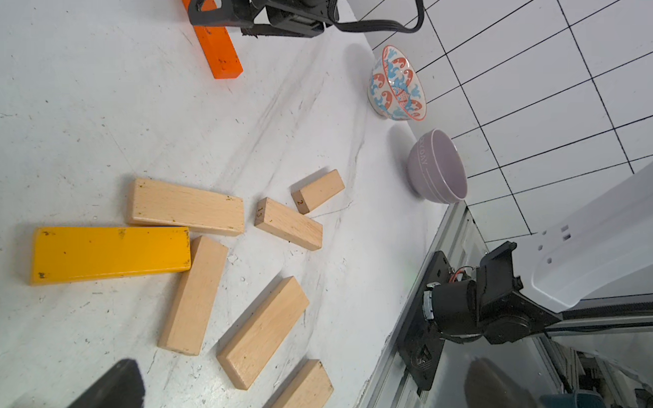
> Is the surface at (22,67) nearer the camera than the surface at (468,329), or is it the reverse? Reply in plain English.
Checking the surface at (22,67) against the surface at (468,329), the one with less depth is the surface at (22,67).
> Please compute the straight-line distance between the surface at (468,329) and the surface at (22,67). No need to be exact. Reply in plain English.
The direct distance between the surface at (468,329) and the surface at (22,67) works out to 49 centimeters.
> How much distance separates the camera from the surface at (619,55)? No need to be exact. Reply in plain English.
As far as I can tell, the surface at (619,55) is 52 centimeters from the camera.
> The surface at (376,174): how much farther than the surface at (59,390)? No need to be exact. Reply in plain English.
Measured from the camera, the surface at (376,174) sits behind the surface at (59,390) by 32 centimeters.
> Give me the range from the camera to the surface at (547,233). No need to be exact. Reply in plain English.
Along the camera's viewing axis, the surface at (547,233) is 38 centimeters out.
